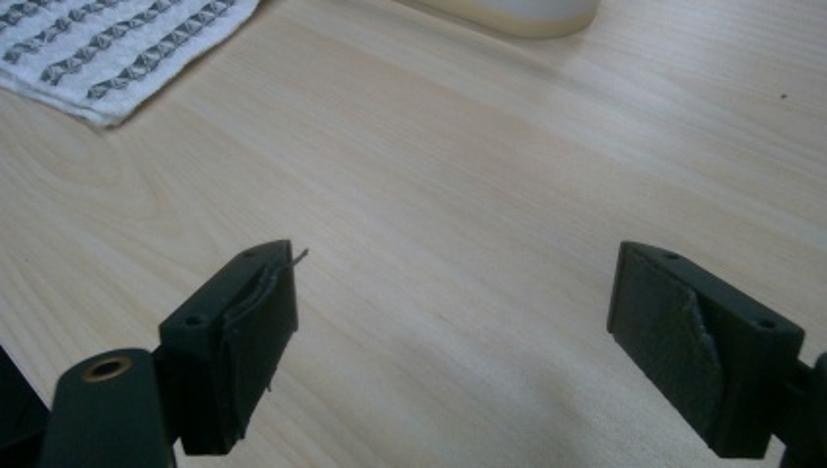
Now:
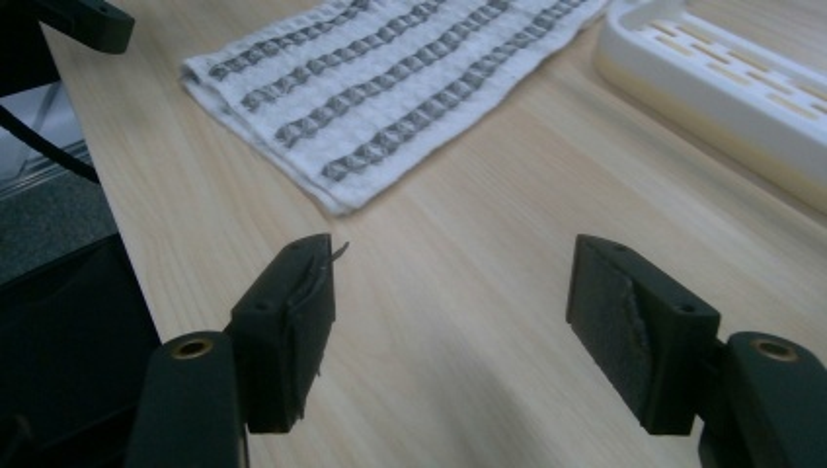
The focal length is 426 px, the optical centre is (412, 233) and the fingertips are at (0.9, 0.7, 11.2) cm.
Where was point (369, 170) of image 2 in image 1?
[131, 85]
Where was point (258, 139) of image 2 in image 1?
[25, 86]
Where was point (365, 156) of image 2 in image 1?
[129, 77]
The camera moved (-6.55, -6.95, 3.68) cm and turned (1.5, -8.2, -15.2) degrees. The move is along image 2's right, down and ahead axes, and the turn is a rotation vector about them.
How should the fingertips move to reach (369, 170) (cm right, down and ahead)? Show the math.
Same point in image 1: (131, 85)
Lens distortion: small
Corrected for the turn = (131, 85) rotated by (-1.5, 8.2, 15.2) degrees = (255, 52)
Parallax in y = 52 − 170 = -118 px
Pixels from centre = 52 − 233 = -181 px
Depth = (focal length × move down − pixels from centre × move ahead) ÷ parallax = (426 × (-6.95) − (-181) × 3.68) ÷ (-118) = (-2960.7 − (-666.08)) ÷ (-118) = -2294.62 ÷ (-118) = 19.4 cm
Right of the camera = (x − centre x) × depth ÷ focal length = (369 − 412) × 19.4 ÷ 426 = -2.0 cm
Down from the camera = (y − centre y) × depth ÷ focal length = (170 − 233) × 19.4 ÷ 426 = -2.9 cm
From the fingertips = (right, down, depth) − fingertips = (-2.0, -2.9, 19.4) − (0.9, 0.7, 11.2) = (-2.9, -3.6, 8.2) cm
Would the fingertips close on that exact spot? no
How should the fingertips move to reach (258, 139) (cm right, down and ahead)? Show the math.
Same point in image 1: (25, 86)
Lens distortion: small
Corrected for the turn = (25, 86) rotated by (-1.5, 8.2, 15.2) degrees = (170, 34)
Parallax in y = 34 − 139 = -105 px
Pixels from centre = 34 − 233 = -199 px
Depth = (focal length × move down − pixels from centre × move ahead) ÷ parallax = (426 × (-6.95) − (-199) × 3.68) ÷ (-105) = (-2960.7 − (-732.32)) ÷ (-105) = -2228.38 ÷ (-105) = 21.2 cm
Right of the camera = (x − centre x) × depth ÷ focal length = (258 − 412) × 21.2 ÷ 426 = -7.7 cm
Down from the camera = (y − centre y) × depth ÷ focal length = (139 − 233) × 21.2 ÷ 426 = -4.7 cm
From the fingertips = (right, down, depth) − fingertips = (-7.7, -4.7, 21.2) − (0.9, 0.7, 11.2) = (-8.6, -5.4, 10.0) cm
Would the fingertips close on that exact spot? no
